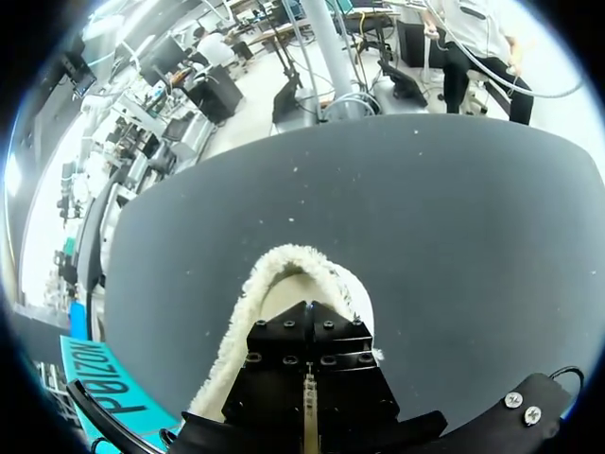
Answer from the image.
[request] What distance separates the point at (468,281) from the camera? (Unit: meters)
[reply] Estimated at 0.105 meters.
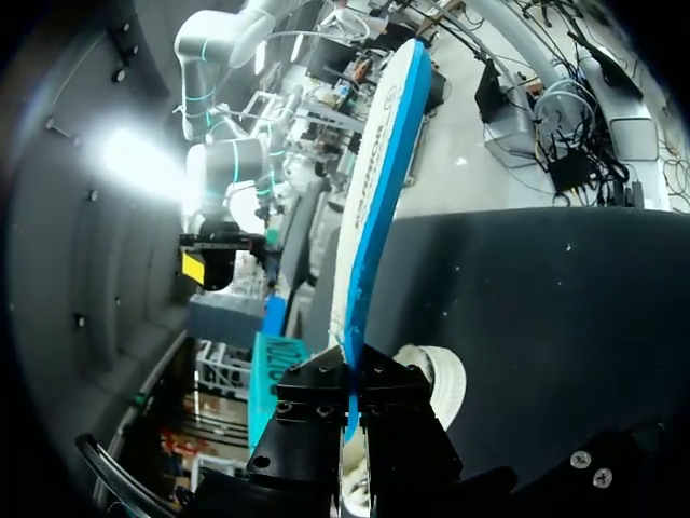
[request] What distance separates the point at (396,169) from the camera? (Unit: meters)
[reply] Estimated at 0.066 meters.
